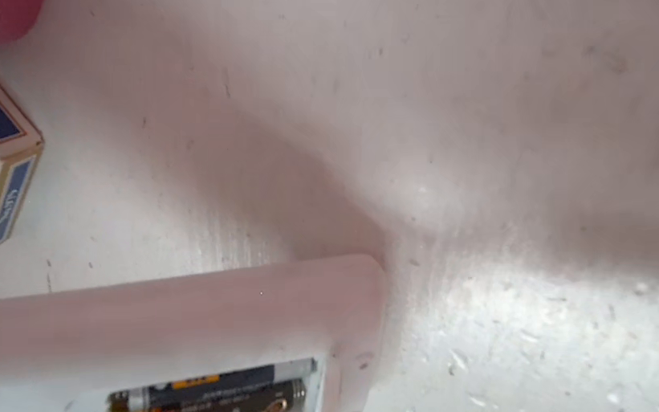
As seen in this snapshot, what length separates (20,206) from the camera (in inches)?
8.08

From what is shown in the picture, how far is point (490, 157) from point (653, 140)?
0.099 ft

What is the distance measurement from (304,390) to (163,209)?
0.248 feet

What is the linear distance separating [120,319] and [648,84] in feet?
0.358

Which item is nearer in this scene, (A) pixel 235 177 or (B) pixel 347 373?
(B) pixel 347 373

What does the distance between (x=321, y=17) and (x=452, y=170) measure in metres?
0.044

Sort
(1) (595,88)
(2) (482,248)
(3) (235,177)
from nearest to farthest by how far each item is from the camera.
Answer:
(1) (595,88)
(2) (482,248)
(3) (235,177)

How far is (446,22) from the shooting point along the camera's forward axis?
0.115m

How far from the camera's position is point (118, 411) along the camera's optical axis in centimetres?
10.8

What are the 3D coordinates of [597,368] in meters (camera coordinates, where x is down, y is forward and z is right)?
(0.035, 0.125, 0.061)

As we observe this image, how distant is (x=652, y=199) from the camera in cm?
10.9

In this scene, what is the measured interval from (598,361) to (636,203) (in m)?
0.036

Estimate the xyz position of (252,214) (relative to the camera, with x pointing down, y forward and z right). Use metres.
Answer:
(0.003, 0.156, -0.023)

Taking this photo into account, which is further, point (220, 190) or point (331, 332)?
point (220, 190)

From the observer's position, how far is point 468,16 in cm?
11.3

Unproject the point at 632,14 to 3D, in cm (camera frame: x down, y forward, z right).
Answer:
(-3.1, 10.1, 5.3)

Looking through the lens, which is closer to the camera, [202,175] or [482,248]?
[482,248]

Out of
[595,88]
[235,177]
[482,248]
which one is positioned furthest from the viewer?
[235,177]

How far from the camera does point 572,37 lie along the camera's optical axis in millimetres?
106

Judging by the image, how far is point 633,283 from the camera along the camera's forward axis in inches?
4.55

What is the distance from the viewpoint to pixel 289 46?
0.132 m

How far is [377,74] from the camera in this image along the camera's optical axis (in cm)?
12.5
